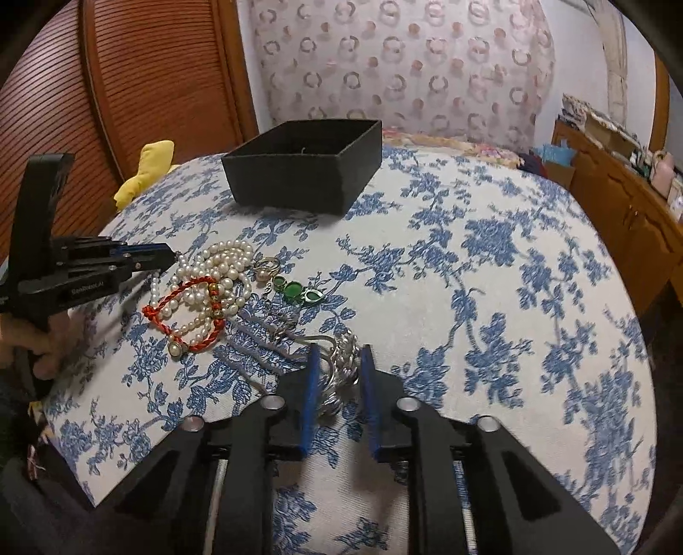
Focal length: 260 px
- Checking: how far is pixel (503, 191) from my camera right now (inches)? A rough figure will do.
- 10 in.
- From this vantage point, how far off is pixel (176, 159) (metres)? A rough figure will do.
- 0.85 m.
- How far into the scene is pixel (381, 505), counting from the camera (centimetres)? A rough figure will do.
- 9 cm.
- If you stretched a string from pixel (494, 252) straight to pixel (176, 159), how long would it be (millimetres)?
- 1164 mm.
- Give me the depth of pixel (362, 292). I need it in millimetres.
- 165 mm.
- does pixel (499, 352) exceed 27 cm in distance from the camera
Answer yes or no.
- No.
